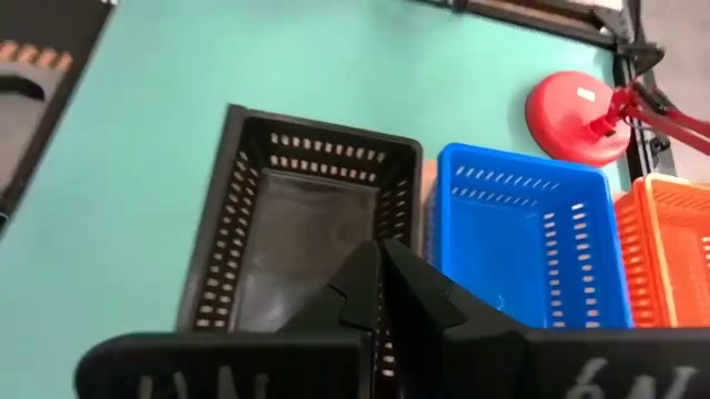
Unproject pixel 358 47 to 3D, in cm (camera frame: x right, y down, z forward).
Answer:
(0.7, -20.5, 48.9)

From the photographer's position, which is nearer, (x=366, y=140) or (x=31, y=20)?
(x=366, y=140)

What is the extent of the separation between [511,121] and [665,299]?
30.9 centimetres

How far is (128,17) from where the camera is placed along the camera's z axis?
1.464 ft

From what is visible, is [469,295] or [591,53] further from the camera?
[591,53]

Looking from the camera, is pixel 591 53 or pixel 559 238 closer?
pixel 559 238

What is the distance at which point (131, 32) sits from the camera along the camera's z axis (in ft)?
1.44

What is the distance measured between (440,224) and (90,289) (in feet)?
1.12

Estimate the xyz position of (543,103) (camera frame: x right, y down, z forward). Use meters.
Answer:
(0.253, -0.126, 0.479)

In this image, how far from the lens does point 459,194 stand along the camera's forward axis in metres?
0.27

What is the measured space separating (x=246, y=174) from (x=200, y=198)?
17.8 cm

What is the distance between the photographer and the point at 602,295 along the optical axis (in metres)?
0.22

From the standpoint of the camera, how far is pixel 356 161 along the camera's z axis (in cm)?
24.8

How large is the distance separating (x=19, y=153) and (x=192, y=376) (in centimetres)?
47.8

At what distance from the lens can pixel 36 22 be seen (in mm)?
423

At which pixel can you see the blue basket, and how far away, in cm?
(521,239), 27.0 cm

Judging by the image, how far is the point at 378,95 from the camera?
47.0 cm

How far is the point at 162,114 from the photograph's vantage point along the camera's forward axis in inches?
16.27
